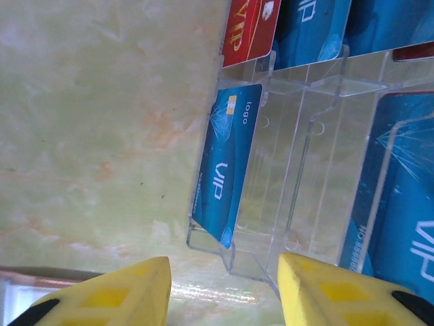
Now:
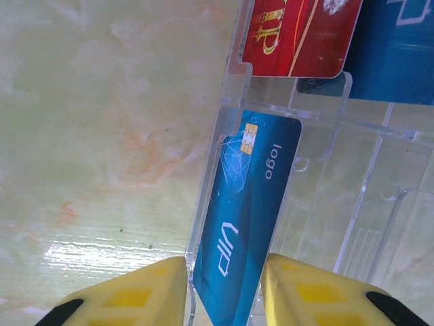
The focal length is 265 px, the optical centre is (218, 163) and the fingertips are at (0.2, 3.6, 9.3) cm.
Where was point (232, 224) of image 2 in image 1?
[222, 162]
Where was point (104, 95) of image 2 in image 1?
[132, 87]
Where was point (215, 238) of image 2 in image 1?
[211, 177]
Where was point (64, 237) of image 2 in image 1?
[102, 188]
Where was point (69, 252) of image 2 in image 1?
[105, 200]
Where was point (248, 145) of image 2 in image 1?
[231, 108]
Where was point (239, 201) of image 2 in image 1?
[227, 145]
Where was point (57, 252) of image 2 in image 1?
[97, 200]
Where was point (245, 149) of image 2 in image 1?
[229, 112]
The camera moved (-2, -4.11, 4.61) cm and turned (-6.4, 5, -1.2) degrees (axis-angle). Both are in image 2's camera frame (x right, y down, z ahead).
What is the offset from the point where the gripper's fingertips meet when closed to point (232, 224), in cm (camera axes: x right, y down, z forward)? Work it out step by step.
In image 1: (222, 162)
Lens distortion: small
Corrected for the turn = (222, 162) rotated by (6.4, -5, 1.2) degrees = (199, 132)
Disparity in y = 132 - 224 = -92 px
Pixels from centre = 132 - 163 = -31 px
Depth = (focal length * move down - pixels from centre * move ahead) / disparity = (265 * (-4.11) - (-31) * 4.61) / (-92) = (-1089.15 - (-142.91)) / (-92) = -946.24 / (-92) = 10.3 cm
Right of the camera = (x - centre x) * depth / focal length = (232 - 218) * 10.3 / 265 = 0.5 cm
Down from the camera = (y - centre y) * depth / focal length = (224 - 163) * 10.3 / 265 = 2.4 cm
From the fingertips = (right, down, depth) - fingertips = (0.5, 2.4, 10.3) - (0.2, 3.6, 9.3) = (0.3, -1.2, 1.0) cm
Is that point where the fingertips would close? maybe
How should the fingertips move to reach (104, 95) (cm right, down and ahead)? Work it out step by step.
In image 1: (132, 87)
Lens distortion: small
Corrected for the turn = (132, 87) rotated by (6.4, -5, 1.2) degrees = (104, 48)
Disparity in y = 48 - 95 = -47 px
Pixels from centre = 48 - 163 = -115 px
Depth = (focal length * move down - pixels from centre * move ahead) / disparity = (265 * (-4.11) - (-115) * 4.61) / (-47) = (-1089.15 - (-530.15)) / (-47) = -559 / (-47) = 11.9 cm
Right of the camera = (x - centre x) * depth / focal length = (104 - 218) * 11.9 / 265 = -5.1 cm
Down from the camera = (y - centre y) * depth / focal length = (95 - 163) * 11.9 / 265 = -3.1 cm
From the fingertips = (right, down, depth) - fingertips = (-5.1, -3.1, 11.9) - (0.2, 3.6, 9.3) = (-5.3, -6.7, 2.6) cm
Is that point where the fingertips would close? no
